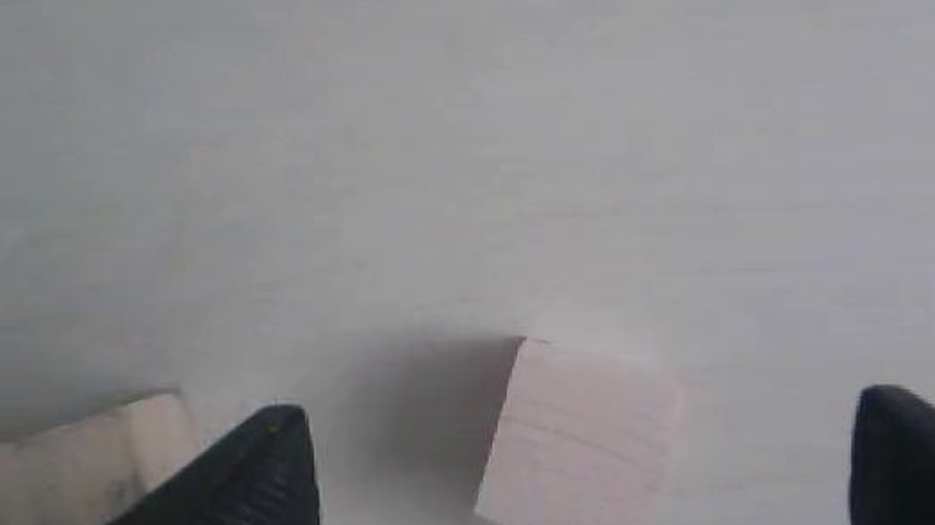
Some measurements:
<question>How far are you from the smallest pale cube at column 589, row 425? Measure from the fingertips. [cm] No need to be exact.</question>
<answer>I estimate 8cm.</answer>
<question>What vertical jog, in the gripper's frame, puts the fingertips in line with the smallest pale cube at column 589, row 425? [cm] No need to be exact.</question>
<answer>The gripper should go 4cm down.</answer>
